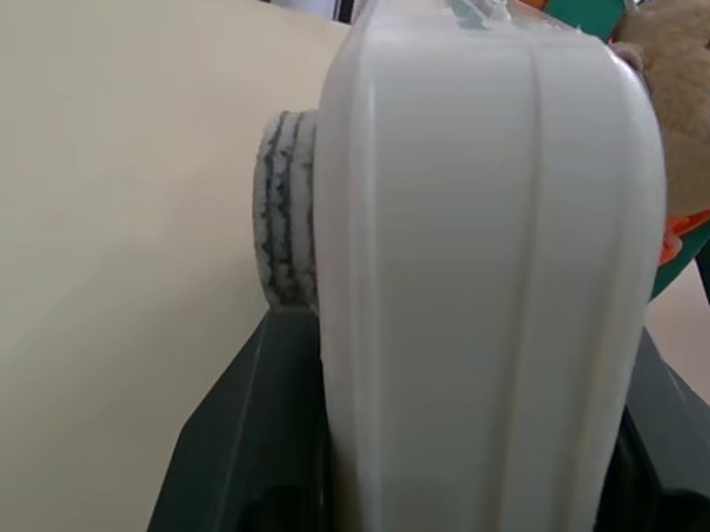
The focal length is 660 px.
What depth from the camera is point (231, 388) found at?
0.068 m

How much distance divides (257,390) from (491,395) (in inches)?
0.94

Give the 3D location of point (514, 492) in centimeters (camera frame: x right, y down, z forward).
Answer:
(1.4, 2.0, 5.8)

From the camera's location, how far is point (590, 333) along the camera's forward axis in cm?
5.5

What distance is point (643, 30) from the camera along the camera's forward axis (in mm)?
179

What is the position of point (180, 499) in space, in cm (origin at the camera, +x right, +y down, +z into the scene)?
(-1.5, 2.0, 5.8)

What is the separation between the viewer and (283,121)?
2.77 inches

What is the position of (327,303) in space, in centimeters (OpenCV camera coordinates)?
(-0.2, 0.3, 5.9)

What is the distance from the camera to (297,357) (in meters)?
0.071

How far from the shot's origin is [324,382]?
6.8 centimetres

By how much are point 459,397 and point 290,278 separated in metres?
0.021

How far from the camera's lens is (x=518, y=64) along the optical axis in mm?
57

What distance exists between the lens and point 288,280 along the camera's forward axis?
0.218 feet

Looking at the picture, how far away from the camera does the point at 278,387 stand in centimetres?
6.7
